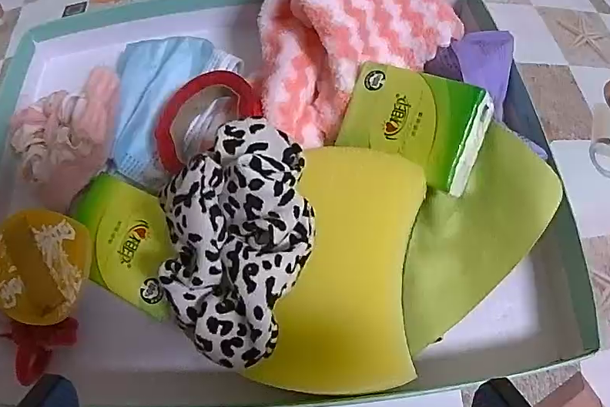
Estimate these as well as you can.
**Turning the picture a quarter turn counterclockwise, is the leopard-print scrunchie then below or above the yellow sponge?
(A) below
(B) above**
A

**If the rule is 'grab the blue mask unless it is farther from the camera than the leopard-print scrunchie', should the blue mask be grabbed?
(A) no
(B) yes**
A

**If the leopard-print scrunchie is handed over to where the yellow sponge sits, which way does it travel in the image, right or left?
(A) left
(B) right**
B

